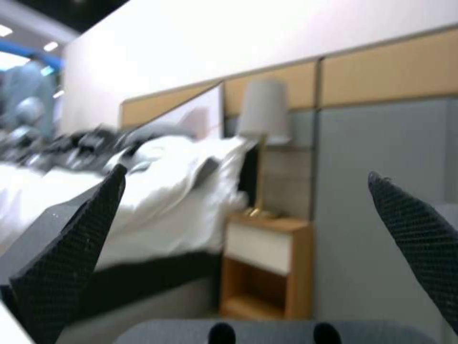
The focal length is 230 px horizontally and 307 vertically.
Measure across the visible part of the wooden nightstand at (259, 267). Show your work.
Physical span ≈ 48.4 cm
Edges: (222, 265), (312, 270)
Span in the image = √((312 − 222)² + (270 − 265)²) = 90 px
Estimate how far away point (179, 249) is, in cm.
100.7
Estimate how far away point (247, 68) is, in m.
1.580
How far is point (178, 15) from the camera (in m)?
2.064
